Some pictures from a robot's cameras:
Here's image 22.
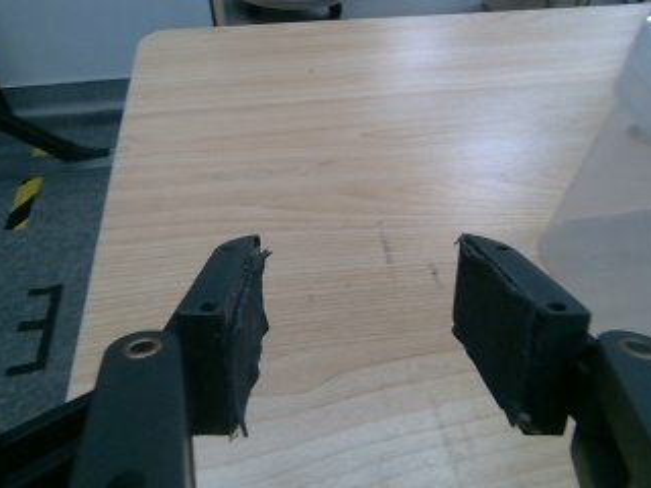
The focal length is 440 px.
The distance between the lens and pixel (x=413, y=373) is 189 millimeters.
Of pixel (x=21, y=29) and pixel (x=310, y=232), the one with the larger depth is pixel (x=21, y=29).
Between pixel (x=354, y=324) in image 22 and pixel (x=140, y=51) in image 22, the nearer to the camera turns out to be pixel (x=354, y=324) in image 22.
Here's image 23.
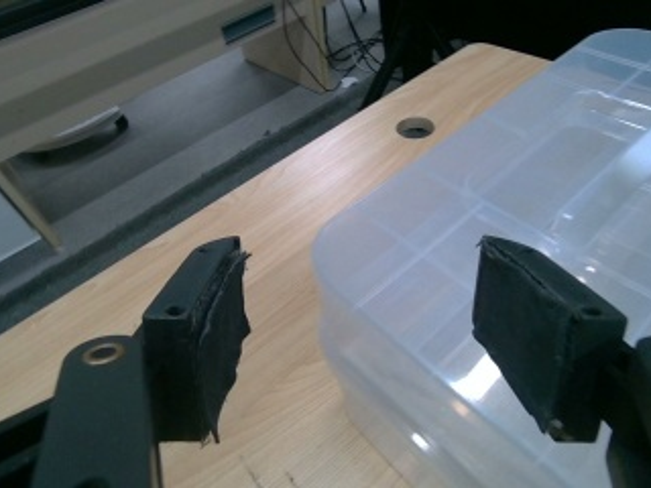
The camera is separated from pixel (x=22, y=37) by 1070 millimeters.
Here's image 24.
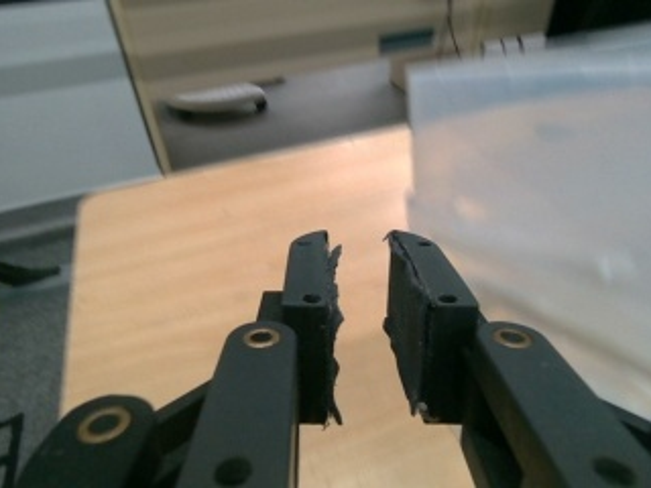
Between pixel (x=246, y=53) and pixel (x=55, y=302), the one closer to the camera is pixel (x=55, y=302).
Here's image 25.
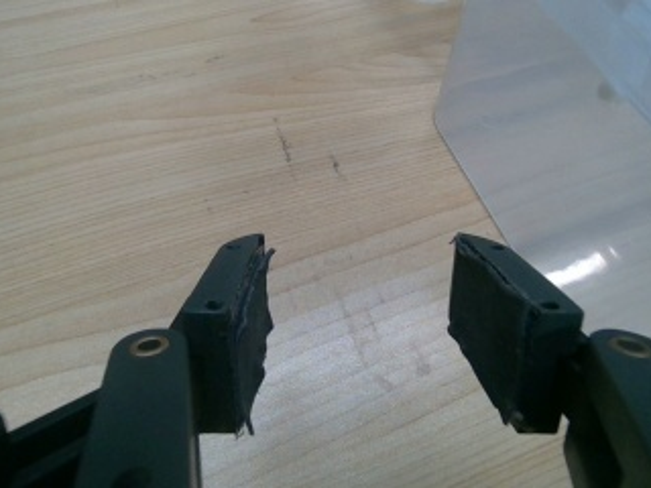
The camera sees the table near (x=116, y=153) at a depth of 215 millimeters.
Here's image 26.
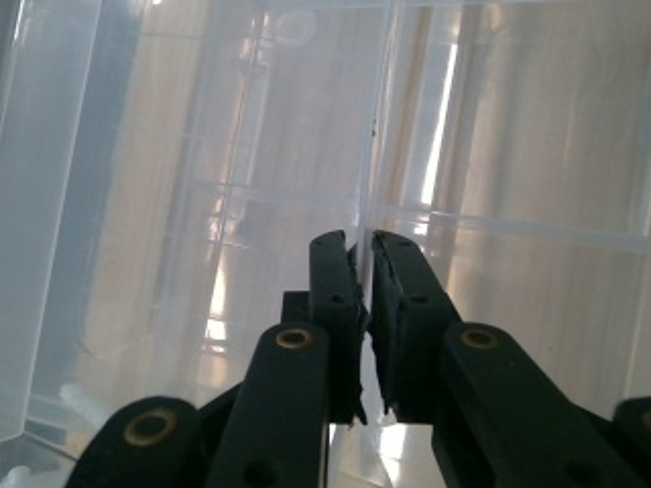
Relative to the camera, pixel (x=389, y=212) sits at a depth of 288 millimeters.
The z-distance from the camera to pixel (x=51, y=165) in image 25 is 210 millimeters.
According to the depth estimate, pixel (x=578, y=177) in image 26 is 252 millimeters from the camera.
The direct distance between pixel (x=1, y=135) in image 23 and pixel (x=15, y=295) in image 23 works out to 460 millimeters.
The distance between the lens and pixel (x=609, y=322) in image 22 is 191 millimeters.
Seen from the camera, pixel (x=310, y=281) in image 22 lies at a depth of 219 millimeters.
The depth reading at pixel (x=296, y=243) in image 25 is 195 millimeters.
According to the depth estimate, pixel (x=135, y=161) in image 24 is 1398 millimeters from the camera.
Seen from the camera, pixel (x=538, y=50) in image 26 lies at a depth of 264 millimeters.
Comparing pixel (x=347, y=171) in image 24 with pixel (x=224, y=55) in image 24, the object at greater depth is pixel (x=224, y=55) in image 24.
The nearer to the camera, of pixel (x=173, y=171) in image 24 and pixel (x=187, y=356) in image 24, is pixel (x=187, y=356) in image 24.
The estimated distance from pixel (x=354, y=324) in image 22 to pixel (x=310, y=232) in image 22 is 60 millimeters.
